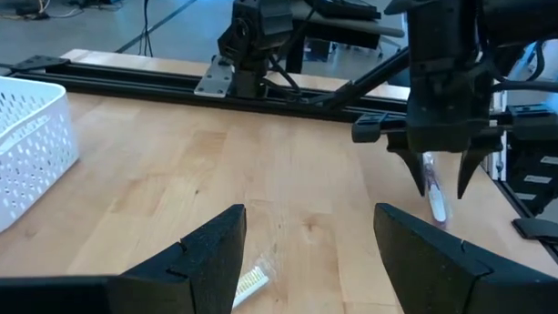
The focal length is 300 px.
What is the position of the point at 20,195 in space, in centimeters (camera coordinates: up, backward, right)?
(-3.6, -27.7, -24.5)

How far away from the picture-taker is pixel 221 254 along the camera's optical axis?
7.7 cm

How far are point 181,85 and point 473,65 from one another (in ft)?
1.38

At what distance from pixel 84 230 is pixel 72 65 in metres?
0.37

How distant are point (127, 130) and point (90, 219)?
0.16m

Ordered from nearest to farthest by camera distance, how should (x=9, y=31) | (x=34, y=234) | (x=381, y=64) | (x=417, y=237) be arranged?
(x=417, y=237)
(x=34, y=234)
(x=381, y=64)
(x=9, y=31)

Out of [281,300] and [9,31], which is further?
[9,31]

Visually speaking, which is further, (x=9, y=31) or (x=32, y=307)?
(x=9, y=31)

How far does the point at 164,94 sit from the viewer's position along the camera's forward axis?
470 millimetres

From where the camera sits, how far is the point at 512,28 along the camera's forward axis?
0.756ft

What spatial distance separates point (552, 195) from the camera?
1.746ft

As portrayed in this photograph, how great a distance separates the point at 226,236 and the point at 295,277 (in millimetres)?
199

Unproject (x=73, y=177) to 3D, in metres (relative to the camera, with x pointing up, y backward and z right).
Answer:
(-0.022, -0.327, -0.230)

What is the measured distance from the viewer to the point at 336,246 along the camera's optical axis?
28.9 cm

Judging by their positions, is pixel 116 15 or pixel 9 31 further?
pixel 116 15

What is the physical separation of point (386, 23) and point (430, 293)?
0.84 m

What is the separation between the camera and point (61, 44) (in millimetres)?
2751

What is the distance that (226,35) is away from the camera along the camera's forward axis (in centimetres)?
43.4

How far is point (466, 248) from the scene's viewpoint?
2.74 inches

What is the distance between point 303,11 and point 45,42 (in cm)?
304.9

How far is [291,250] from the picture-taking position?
0.28 meters

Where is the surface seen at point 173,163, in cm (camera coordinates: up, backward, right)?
(-0.8, -36.2, -12.9)

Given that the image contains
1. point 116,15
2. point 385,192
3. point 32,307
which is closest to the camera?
point 32,307
